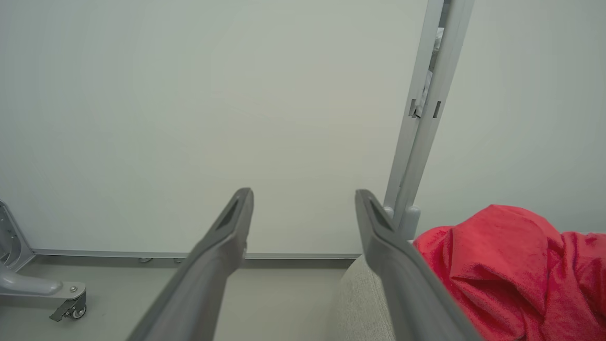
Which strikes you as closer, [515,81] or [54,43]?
[54,43]

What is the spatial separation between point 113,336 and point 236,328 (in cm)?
27.5

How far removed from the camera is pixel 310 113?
0.542 meters

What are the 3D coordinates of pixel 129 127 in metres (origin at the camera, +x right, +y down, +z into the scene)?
(-0.367, -0.090, 0.527)

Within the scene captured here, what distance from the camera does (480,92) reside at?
21.31 inches

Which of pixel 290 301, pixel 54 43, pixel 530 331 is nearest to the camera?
pixel 530 331

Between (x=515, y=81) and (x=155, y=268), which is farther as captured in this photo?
(x=155, y=268)

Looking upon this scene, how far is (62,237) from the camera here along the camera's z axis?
0.635 metres

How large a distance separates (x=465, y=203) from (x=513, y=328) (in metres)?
0.518

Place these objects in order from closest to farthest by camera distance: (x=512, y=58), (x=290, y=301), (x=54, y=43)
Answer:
(x=54, y=43), (x=512, y=58), (x=290, y=301)

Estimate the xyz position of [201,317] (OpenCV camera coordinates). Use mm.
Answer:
(-25, 37, 62)

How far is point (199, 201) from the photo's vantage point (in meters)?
0.615

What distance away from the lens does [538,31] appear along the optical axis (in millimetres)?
493

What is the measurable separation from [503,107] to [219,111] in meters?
0.608

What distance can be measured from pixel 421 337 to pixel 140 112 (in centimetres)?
60.5

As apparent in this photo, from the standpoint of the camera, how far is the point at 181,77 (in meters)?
0.492

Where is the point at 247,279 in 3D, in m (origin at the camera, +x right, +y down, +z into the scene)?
(-0.158, 0.307, 0.713)

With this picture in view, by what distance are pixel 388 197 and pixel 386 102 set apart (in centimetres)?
23.4

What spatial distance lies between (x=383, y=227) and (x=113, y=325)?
75.6 cm

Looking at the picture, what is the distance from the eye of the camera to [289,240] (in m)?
0.683

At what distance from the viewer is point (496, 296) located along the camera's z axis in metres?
0.215

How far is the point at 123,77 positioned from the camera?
1.584 feet
